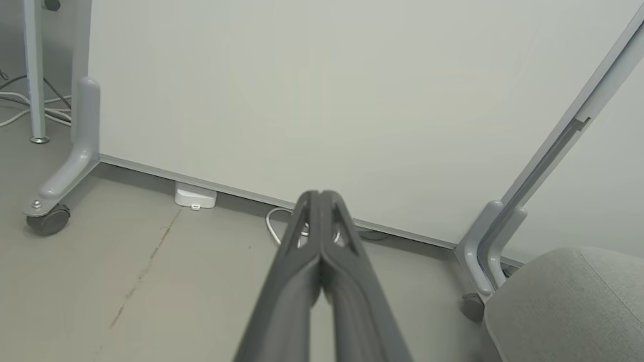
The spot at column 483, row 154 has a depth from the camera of 0.794 metres.
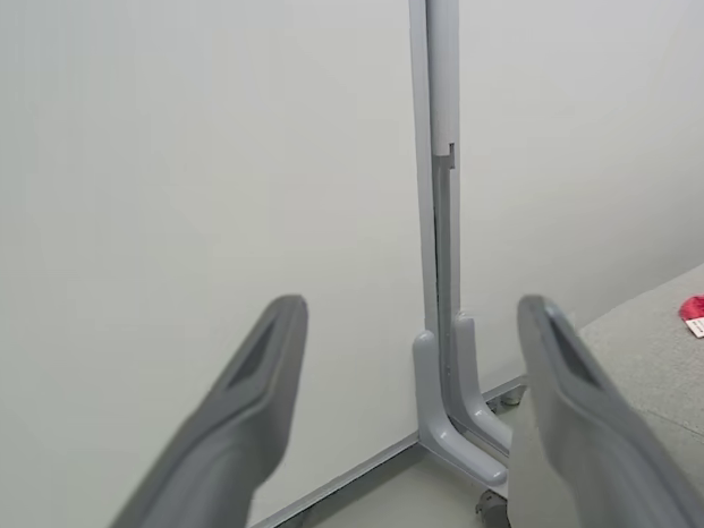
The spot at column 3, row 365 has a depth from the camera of 0.523 metres.
